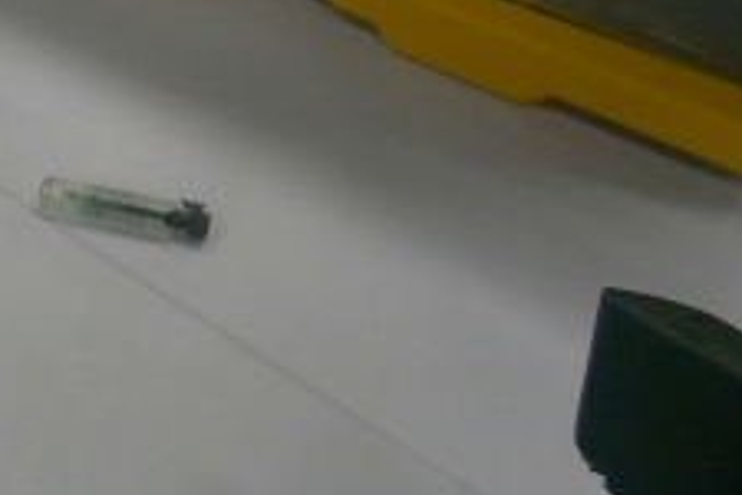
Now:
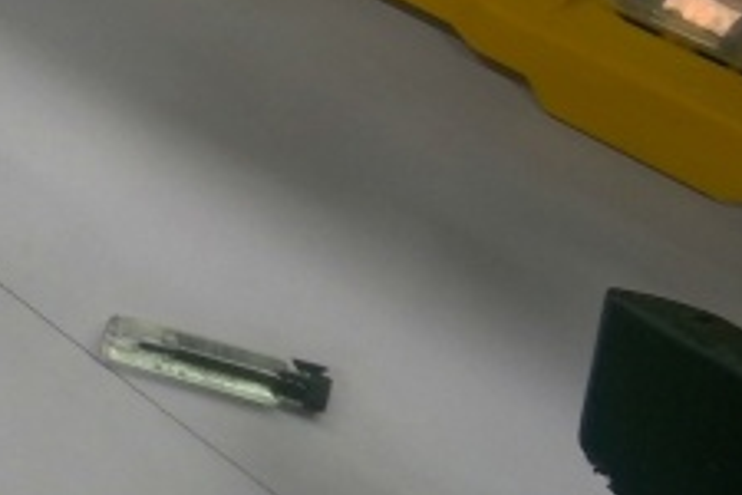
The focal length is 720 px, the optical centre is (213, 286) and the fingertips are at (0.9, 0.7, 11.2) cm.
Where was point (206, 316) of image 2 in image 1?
[124, 180]
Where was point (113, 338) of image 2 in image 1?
[48, 194]
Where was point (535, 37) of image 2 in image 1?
out of view
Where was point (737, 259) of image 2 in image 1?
[537, 145]
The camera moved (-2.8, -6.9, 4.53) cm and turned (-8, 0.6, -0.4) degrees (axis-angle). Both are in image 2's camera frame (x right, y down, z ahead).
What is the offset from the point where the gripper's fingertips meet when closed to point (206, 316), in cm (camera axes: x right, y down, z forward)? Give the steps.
Same point in image 1: (124, 180)
Lens distortion: small
Corrected for the turn = (124, 180) rotated by (8, -0.6, 0.4) degrees = (115, 74)
Parallax in y = 74 − 316 = -242 px
Pixels from centre = 74 − 286 = -212 px
Depth = (focal length × move down − pixels from centre × move ahead) / parallax = (720 × (-6.9) − (-212) × 4.53) / (-242) = (-4968 − (-960.36)) / (-242) = -4007.64 / (-242) = 16.6 cm
Right of the camera = (x − centre x) × depth / focal length = (206 − 213) × 16.6 / 720 = -0.2 cm
Down from the camera = (y − centre y) × depth / focal length = (316 − 286) × 16.6 / 720 = 0.7 cm
From the fingertips = (right, down, depth) − fingertips = (-0.2, 0.7, 16.6) − (0.9, 0.7, 11.2) = (-1.1, 0.0, 5.4) cm
If I closed now, would that point be between the fingertips? no
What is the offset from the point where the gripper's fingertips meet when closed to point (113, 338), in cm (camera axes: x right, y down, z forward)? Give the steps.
Same point in image 1: (48, 194)
Lens distortion: small
Corrected for the turn = (48, 194) rotated by (8, -0.6, 0.4) degrees = (36, 88)
Parallax in y = 88 − 338 = -250 px
Pixels from centre = 88 − 286 = -198 px
Depth = (focal length × move down − pixels from centre × move ahead) / parallax = (720 × (-6.9) − (-198) × 4.53) / (-250) = (-4968 − (-896.94)) / (-250) = -4071.06 / (-250) = 16.3 cm
Right of the camera = (x − centre x) × depth / focal length = (113 − 213) × 16.3 / 720 = -2.3 cm
Down from the camera = (y − centre y) × depth / focal length = (338 − 286) × 16.3 / 720 = 1.2 cm
From the fingertips = (right, down, depth) − fingertips = (-2.3, 1.2, 16.3) − (0.9, 0.7, 11.2) = (-3.2, 0.5, 5.1) cm
If I closed now, would that point be between the fingertips? no
